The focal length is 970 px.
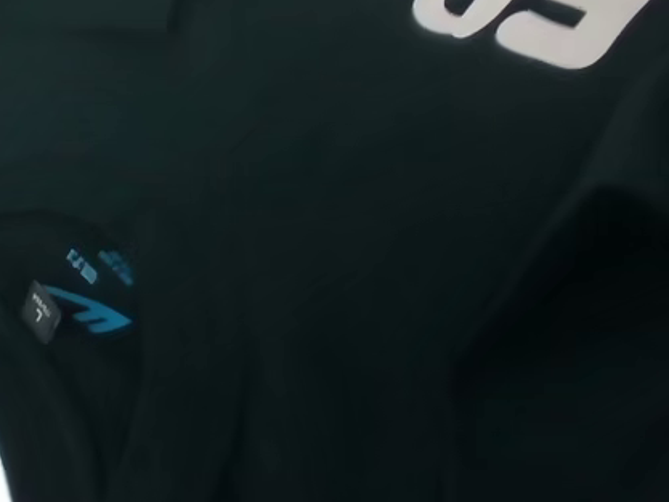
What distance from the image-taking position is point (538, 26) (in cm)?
29.9

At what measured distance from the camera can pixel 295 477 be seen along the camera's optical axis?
9.76 inches

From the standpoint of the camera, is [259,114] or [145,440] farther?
[259,114]

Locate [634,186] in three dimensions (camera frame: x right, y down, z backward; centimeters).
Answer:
(7.2, -1.5, -23.9)

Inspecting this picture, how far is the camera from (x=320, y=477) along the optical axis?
0.807 feet

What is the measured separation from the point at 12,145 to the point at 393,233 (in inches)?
6.21

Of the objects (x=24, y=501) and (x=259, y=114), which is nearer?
(x=24, y=501)

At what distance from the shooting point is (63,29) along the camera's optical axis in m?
0.377

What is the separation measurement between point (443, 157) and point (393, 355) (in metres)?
0.064

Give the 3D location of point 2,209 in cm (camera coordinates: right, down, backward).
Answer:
(-11.6, -1.5, -33.6)

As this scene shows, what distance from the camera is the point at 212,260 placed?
0.295 metres

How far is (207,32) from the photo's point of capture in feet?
1.148

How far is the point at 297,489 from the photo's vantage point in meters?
0.246

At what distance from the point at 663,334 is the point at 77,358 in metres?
0.165

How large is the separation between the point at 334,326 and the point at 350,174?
0.052 meters

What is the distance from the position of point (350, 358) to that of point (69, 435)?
0.086 m

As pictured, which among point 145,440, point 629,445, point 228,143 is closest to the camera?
point 629,445

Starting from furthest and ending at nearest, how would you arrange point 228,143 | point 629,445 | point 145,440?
point 228,143 > point 145,440 > point 629,445

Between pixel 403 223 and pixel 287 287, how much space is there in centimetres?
3.8

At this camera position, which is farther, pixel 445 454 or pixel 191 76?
pixel 191 76

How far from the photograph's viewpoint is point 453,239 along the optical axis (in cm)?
27.1

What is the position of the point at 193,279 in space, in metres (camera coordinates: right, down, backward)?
(-0.043, 0.009, -0.293)

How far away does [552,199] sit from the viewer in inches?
10.50
